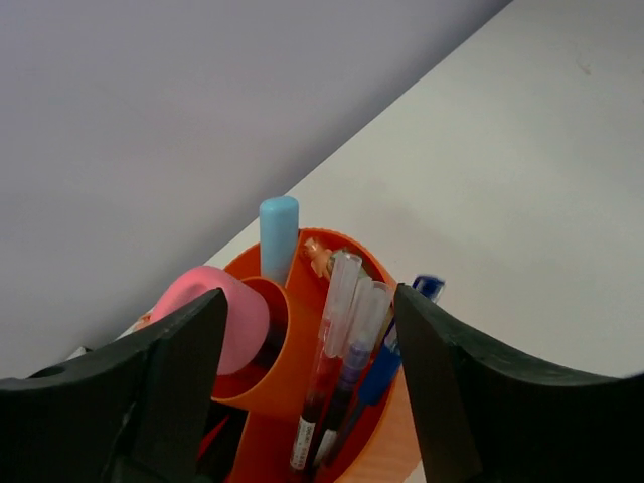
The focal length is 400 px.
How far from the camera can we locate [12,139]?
1.029 feet

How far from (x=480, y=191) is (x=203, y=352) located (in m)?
0.250

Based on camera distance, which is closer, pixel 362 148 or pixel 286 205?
pixel 286 205

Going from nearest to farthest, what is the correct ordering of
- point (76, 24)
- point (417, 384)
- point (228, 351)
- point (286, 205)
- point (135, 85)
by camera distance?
1. point (417, 384)
2. point (228, 351)
3. point (286, 205)
4. point (76, 24)
5. point (135, 85)

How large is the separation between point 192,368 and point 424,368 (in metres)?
0.064

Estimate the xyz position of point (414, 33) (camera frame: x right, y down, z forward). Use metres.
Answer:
(0.090, -0.211, 0.396)

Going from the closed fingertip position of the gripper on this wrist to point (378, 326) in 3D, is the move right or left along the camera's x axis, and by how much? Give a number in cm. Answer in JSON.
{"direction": "right", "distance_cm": 2.8}

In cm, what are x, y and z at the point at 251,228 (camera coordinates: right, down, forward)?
(-7.8, -1.7, 42.6)

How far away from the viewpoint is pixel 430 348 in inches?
3.97

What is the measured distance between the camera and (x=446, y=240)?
0.295 metres

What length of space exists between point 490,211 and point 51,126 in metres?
0.351

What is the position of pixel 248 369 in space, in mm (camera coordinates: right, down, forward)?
(-36, 59, 185)

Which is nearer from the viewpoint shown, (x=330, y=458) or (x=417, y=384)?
(x=417, y=384)

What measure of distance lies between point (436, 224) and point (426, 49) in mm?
216

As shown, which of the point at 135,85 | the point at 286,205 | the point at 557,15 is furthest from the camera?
the point at 557,15

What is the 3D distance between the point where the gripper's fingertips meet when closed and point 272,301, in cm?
5.7

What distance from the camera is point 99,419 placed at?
66 mm

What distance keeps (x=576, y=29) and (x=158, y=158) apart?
0.384m

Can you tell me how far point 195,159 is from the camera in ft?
1.261

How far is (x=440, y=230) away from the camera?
30.2 cm

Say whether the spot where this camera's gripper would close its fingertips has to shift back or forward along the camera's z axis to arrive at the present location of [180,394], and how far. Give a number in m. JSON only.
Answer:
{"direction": "back", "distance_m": 0.048}

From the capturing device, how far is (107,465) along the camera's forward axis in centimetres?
6.9

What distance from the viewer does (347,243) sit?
22.1 cm

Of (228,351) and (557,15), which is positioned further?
(557,15)

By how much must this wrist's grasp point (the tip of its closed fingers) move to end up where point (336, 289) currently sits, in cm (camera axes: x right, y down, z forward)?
(1.1, 0.3, 4.7)

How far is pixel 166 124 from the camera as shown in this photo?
0.354 metres

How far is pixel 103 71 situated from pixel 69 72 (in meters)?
0.023
